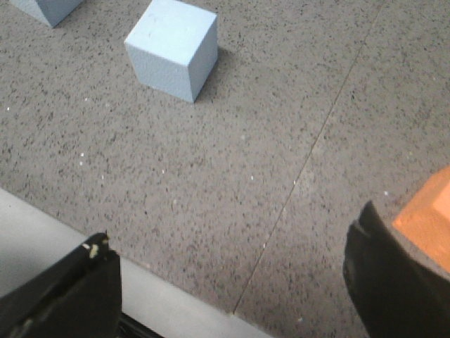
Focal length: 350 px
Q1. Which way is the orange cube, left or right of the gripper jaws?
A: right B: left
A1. A

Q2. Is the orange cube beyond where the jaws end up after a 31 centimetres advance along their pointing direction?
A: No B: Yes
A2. A

